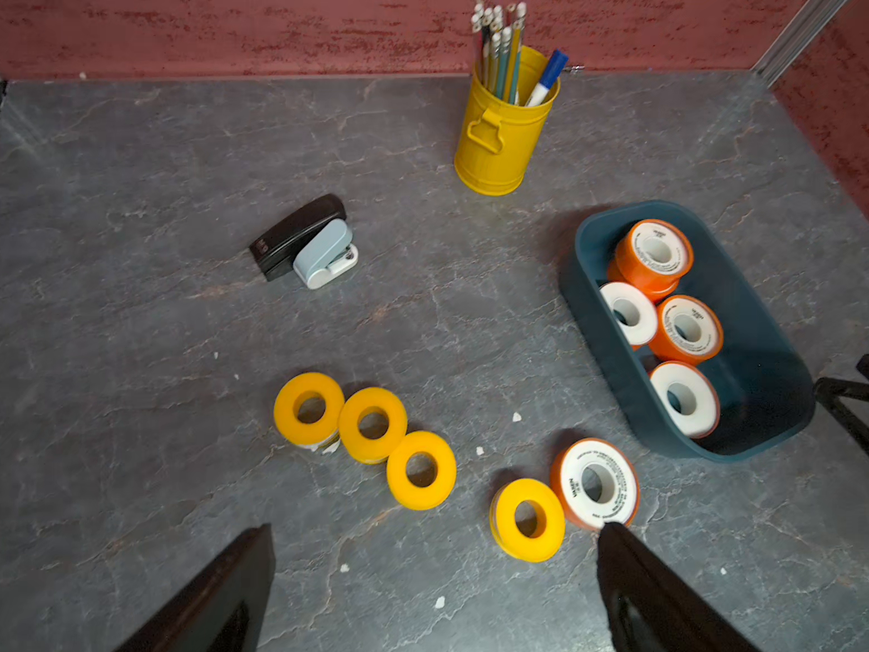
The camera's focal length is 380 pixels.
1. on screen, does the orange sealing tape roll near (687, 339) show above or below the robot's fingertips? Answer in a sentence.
The orange sealing tape roll near (687, 339) appears above the robot's fingertips in the camera image.
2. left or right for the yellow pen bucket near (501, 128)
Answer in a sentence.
In the photo, the yellow pen bucket near (501, 128) is found to the right of the gripper.
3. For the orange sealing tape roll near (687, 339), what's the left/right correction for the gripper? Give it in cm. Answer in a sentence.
The lateral move that lines the hand up with the orange sealing tape roll near (687, 339) is 28.3 centimeters right.
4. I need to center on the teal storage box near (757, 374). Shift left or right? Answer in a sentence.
Relative to the end effector, the teal storage box near (757, 374) falls on the right.
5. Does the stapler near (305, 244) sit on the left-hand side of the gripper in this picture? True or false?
True.
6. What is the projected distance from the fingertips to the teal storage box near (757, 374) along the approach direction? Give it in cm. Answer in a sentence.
Counting only the direction the gripper points, the teal storage box near (757, 374) is ahead of the jaw tips by 25.8 centimeters.
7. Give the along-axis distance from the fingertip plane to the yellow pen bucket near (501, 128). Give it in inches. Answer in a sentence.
Along where the gripper points, the separation between its tips and the yellow pen bucket near (501, 128) is 14.6 inches.
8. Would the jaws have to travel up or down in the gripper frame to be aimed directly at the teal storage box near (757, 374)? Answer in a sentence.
In the gripper frame, the vertical direction toward the teal storage box near (757, 374) is down.
